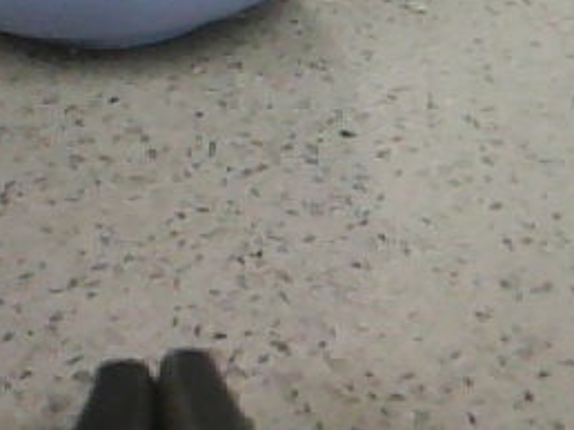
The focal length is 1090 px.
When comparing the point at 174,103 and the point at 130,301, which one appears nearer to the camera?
the point at 130,301

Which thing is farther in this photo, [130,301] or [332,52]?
[332,52]

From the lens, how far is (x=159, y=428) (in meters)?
0.10

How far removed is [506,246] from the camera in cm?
19.4

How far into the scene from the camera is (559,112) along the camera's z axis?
0.23 metres

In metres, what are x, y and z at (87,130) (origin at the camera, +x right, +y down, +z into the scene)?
(-0.039, -0.016, 0.209)

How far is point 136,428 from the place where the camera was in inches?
3.78

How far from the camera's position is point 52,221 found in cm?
18.9

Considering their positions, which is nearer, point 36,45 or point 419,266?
point 419,266

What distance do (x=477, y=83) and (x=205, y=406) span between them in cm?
14.5

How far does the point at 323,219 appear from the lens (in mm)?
195

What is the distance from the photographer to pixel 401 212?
0.650 ft

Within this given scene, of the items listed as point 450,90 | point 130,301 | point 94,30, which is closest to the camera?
point 130,301

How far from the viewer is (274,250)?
0.617ft

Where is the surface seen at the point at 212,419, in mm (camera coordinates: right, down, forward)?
(-7, 18, 98)

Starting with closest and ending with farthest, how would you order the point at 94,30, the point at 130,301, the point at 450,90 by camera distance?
the point at 130,301 → the point at 94,30 → the point at 450,90

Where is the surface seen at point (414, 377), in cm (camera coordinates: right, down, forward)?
(1.9, 2.4, 17.0)

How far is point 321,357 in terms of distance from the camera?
0.17 m

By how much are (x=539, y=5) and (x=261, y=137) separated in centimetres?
8.4

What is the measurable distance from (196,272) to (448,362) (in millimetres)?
42

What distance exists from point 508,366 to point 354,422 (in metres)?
0.03

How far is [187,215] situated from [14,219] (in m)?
0.03
